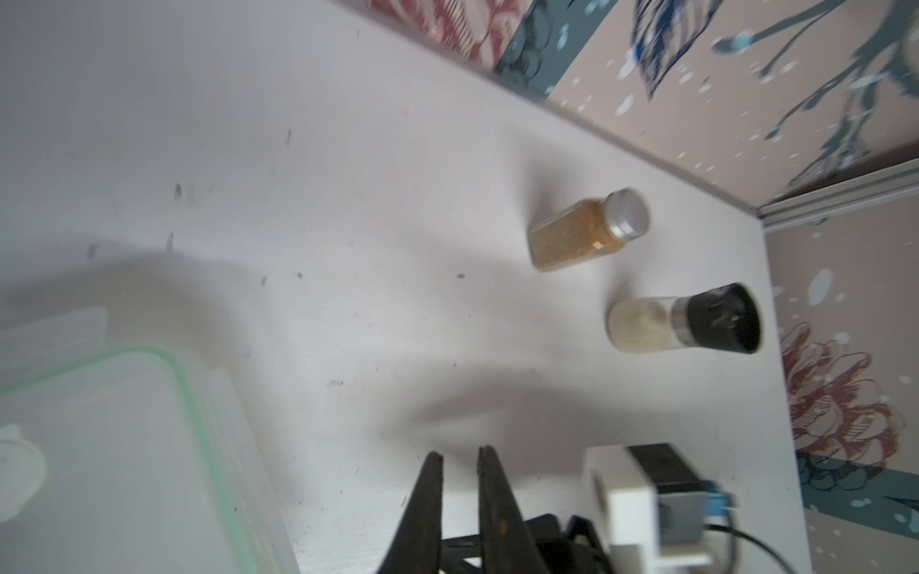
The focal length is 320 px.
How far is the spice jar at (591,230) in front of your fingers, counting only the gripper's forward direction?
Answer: 0.218 metres.
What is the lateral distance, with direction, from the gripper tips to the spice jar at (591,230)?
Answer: 0.122 metres right.
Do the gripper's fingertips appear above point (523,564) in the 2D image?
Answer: Yes.
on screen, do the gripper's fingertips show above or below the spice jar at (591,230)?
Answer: Below.
